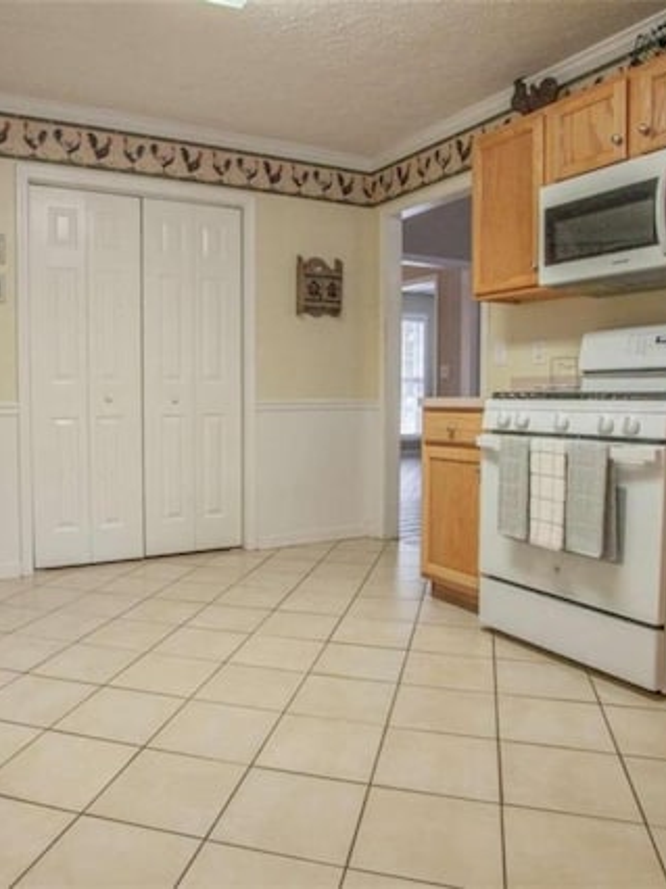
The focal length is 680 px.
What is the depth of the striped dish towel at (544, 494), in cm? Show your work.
Edge pixels: (549, 438), (545, 549)
Actual size ≈ 37.3 cm
Apparent size = sqrt((549 - 545)^2 + (549 - 438)^2) = 111 px
Depth = focal length * actual size / apparent size = 680 * 37.3 / 111 = 228.5 cm
